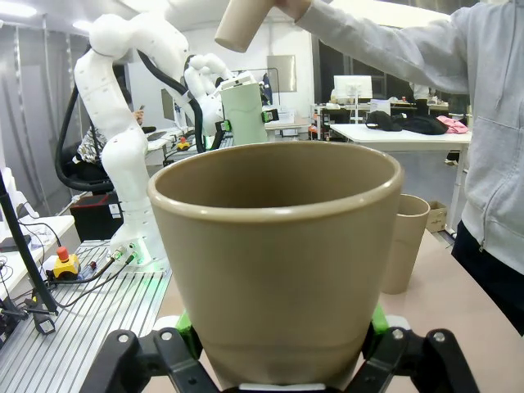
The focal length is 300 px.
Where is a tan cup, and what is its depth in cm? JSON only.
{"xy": [274, 262], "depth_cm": 6.8}
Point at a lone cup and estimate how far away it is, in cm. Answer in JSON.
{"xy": [405, 241], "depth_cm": 42.3}
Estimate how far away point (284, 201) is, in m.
0.129
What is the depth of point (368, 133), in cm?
183.1
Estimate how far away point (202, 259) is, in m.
0.072
